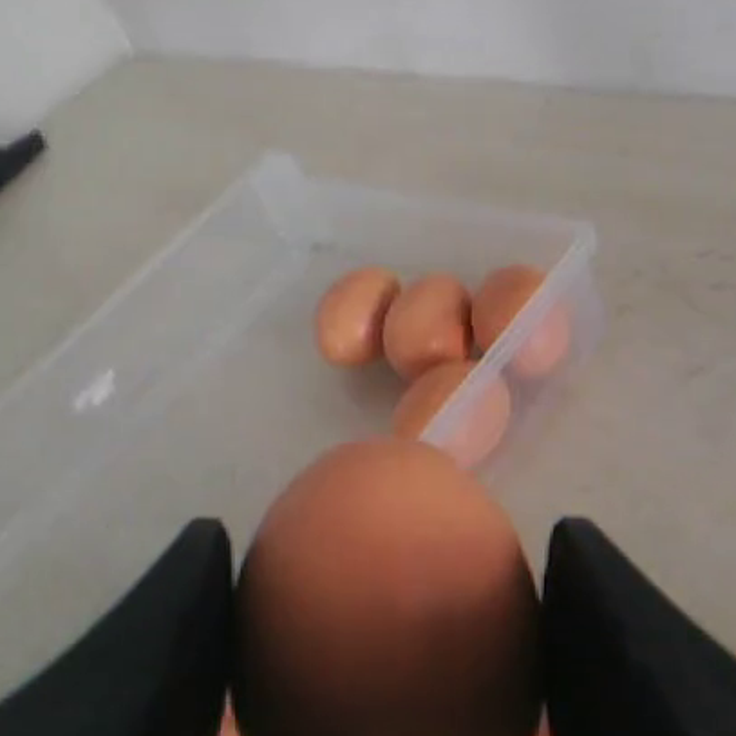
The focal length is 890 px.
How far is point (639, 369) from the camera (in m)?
0.388
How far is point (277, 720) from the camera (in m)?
0.099
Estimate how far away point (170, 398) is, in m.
0.510
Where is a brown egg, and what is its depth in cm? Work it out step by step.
Location: (427, 320)
Endpoints: (384, 340), (469, 309)
Span in pixels = √((469 - 384)² + (340 - 309)²) = 90 px
Real span ≈ 4.1 cm
Distance = focal length · real span / span in pixels = 890 · 4.1 / 90 = 40.5 cm
